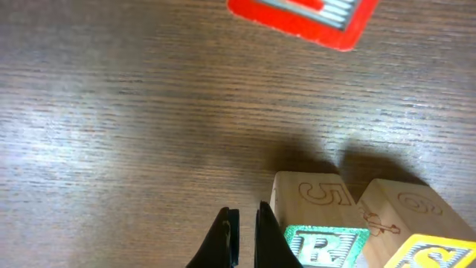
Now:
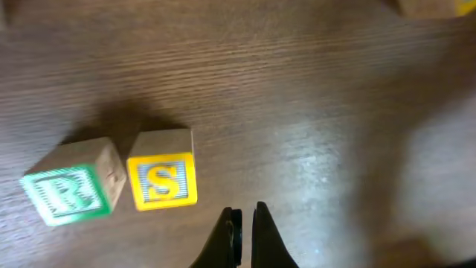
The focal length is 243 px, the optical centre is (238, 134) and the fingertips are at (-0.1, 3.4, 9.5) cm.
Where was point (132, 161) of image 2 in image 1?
[414, 237]
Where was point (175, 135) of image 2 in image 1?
[426, 196]
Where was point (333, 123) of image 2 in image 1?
out of view
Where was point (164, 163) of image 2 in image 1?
[445, 246]
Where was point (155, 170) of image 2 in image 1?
[429, 251]
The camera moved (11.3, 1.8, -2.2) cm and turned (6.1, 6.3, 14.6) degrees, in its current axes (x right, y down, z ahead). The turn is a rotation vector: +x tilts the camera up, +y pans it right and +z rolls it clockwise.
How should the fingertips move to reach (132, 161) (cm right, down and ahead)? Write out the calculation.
Same point in image 1: (414, 237)
Lens distortion: small
Corrected for the turn = (414, 237) rotated by (-6.1, -6.3, -14.6) degrees = (404, 216)
Parallax in x = 404 − 132 = 272 px
Pixels from centre = 404 − 238 = 166 px
Depth = (focal length × move right − pixels from centre × move ahead) ÷ parallax = (243 × 11.3 − 166 × (-2.2)) ÷ 272 = (2745.9 − (-365.2)) ÷ 272 = 3111.1 ÷ 272 = 11.4 cm
Right of the camera = (x − centre x) × depth ÷ focal length = (132 − 238) × 11.4 ÷ 243 = -5.0 cm
Down from the camera = (y − centre y) × depth ÷ focal length = (161 − 134) × 11.4 ÷ 243 = 1.3 cm
From the fingertips = (right, down, depth) − fingertips = (-5.0, 1.3, 11.4) − (-0.1, 3.4, 9.5) = (-4.9, -2.1, 1.9) cm
Between the fingers? no
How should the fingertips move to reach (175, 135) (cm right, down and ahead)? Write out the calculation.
Same point in image 1: (426, 196)
Lens distortion: small
Corrected for the turn = (426, 196) rotated by (-6.1, -6.3, -14.6) degrees = (402, 174)
Parallax in x = 402 − 175 = 227 px
Pixels from centre = 402 − 238 = 164 px
Depth = (focal length × move right − pixels from centre × move ahead) ÷ parallax = (243 × 11.3 − 164 × (-2.2)) ÷ 227 = (2745.9 − (-360.8)) ÷ 227 = 3106.7 ÷ 227 = 13.7 cm
Right of the camera = (x − centre x) × depth ÷ focal length = (175 − 238) × 13.7 ÷ 243 = -3.6 cm
Down from the camera = (y − centre y) × depth ÷ focal length = (135 − 134) × 13.7 ÷ 243 = 0.1 cm
From the fingertips = (right, down, depth) − fingertips = (-3.6, 0.1, 13.7) − (-0.1, 3.4, 9.5) = (-3.5, -3.3, 4.2) cm
Between the fingers? no
